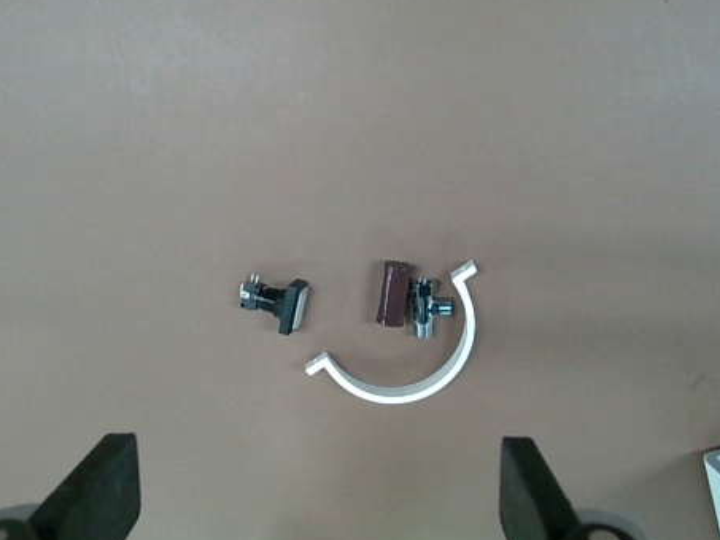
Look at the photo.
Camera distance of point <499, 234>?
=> 61.1 cm
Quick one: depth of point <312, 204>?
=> 60.7 cm
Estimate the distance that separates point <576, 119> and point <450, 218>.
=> 15.2 cm
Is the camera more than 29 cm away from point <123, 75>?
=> Yes
